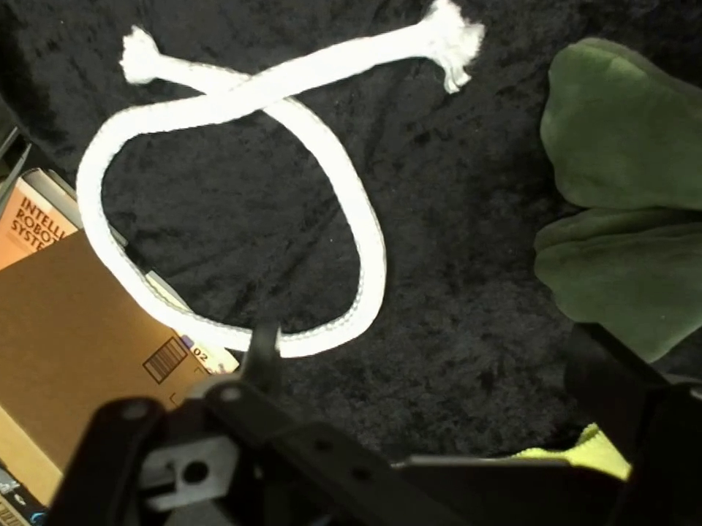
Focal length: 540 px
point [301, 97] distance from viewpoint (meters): 0.252
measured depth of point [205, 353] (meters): 0.833
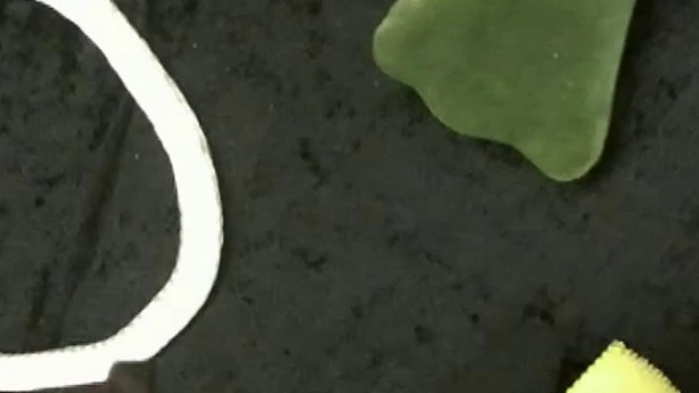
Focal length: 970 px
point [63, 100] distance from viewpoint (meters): 0.335
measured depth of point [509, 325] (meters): 0.299
